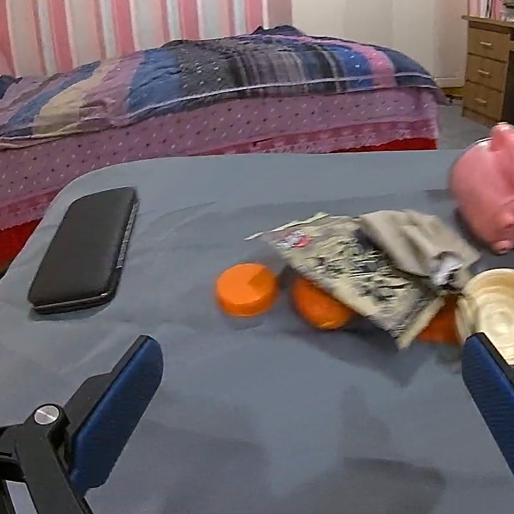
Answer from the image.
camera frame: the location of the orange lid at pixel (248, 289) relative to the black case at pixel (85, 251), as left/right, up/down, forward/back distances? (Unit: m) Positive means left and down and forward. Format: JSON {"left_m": -0.146, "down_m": 0.022, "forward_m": -0.031}
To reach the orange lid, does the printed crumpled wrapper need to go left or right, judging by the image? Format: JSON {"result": "left"}
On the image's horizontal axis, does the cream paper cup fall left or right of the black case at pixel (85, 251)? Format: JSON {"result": "right"}
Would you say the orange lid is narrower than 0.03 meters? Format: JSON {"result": false}
